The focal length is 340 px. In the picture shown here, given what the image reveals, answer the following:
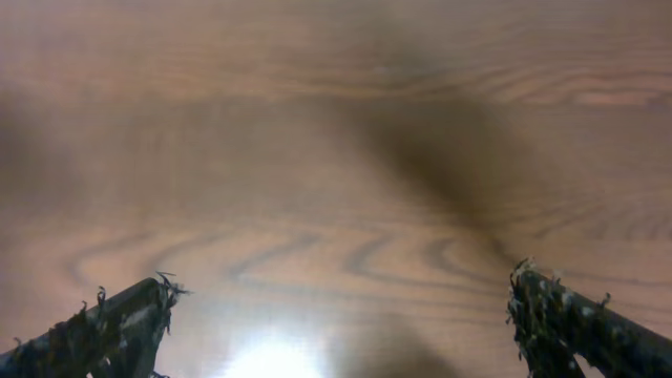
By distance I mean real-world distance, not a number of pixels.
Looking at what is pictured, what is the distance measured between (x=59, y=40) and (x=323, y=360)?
0.545 meters

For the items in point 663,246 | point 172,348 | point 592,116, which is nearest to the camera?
point 172,348

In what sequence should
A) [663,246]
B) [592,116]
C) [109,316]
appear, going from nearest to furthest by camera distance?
[109,316] → [663,246] → [592,116]

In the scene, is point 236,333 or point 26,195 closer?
point 236,333

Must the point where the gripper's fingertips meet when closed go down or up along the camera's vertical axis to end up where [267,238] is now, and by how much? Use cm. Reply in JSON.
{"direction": "down", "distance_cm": 2.6}

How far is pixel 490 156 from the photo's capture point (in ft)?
1.409

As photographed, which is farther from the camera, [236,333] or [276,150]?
[276,150]

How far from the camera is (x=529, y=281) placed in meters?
0.085

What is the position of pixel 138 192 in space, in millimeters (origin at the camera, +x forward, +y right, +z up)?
(414, -238, -7)

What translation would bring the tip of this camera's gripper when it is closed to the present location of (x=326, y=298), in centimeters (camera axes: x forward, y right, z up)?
(29.1, -0.8, -9.1)

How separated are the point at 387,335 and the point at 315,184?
0.629 feet

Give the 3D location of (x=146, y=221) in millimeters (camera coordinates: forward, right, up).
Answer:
(406, -223, -40)

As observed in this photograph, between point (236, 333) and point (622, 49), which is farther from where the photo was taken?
point (622, 49)

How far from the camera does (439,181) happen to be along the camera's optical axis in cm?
42.1

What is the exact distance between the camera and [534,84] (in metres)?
0.456

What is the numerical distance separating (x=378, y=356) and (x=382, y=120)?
0.281m

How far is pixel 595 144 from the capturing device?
435mm

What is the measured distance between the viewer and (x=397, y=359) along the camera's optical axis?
0.370 metres

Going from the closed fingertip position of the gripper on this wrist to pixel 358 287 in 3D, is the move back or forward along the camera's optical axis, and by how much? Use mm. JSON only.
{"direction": "forward", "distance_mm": 294}

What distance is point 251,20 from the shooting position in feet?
1.564

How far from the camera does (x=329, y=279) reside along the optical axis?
39.1cm

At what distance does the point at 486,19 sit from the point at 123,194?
0.540 m

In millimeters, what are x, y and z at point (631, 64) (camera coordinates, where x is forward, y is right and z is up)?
(465, 412, 169)

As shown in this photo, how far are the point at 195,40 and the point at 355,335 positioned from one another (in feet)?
1.426

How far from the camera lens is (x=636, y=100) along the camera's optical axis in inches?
17.79

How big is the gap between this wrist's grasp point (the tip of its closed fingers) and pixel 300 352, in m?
0.315

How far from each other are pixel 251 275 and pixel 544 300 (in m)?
0.352
